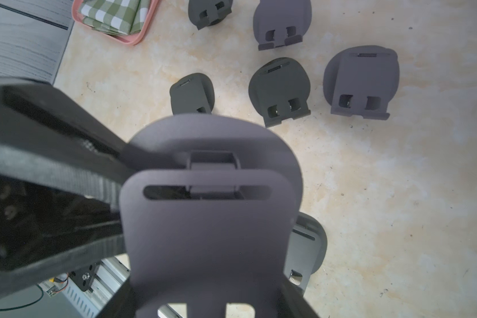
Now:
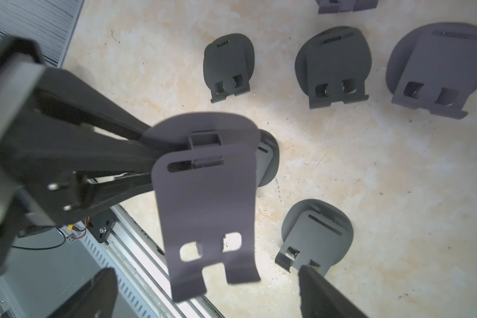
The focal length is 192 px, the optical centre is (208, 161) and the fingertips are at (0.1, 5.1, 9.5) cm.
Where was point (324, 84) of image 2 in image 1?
[274, 105]
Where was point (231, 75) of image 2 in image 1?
[195, 108]
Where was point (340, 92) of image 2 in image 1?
[288, 111]
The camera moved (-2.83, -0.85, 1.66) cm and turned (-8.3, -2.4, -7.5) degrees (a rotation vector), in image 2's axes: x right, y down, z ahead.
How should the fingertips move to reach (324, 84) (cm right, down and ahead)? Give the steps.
Match in image 1: (274, 105)
Lens distortion: small
With the camera's turn undone = (274, 105) rotated by (8.3, 2.4, 7.5) degrees = (296, 83)
Parallax in x = 296 − 324 = -28 px
Pixels from centre = 296 − 208 = 88 px
Depth = (focal length × move right − pixels from centre × move ahead) ÷ parallax = (192 × (-2.83) − 88 × 1.66) ÷ (-28) = (-543.36 − 146.08) ÷ (-28) = -689.44 ÷ (-28) = 24.6 cm
Right of the camera ≈ 14.9 cm
Down from the camera ≈ -9.2 cm
Offset = (right, down, depth) − fingertips = (14.9, -9.2, 24.6) − (0.1, 5.1, 9.5) = (14.8, -14.3, 15.1) cm
Between the fingers? no
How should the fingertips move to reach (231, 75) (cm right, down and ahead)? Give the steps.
Match in image 1: (195, 108)
Lens distortion: small, but non-square pixels can throw off triangulation
Depth by eye ≈ 28.3 cm
Right of the camera ≈ 3.5 cm
Down from the camera ≈ -11.9 cm
Offset = (right, down, depth) − fingertips = (3.5, -11.9, 28.3) − (0.1, 5.1, 9.5) = (3.4, -17.0, 18.8) cm
Between the fingers? no
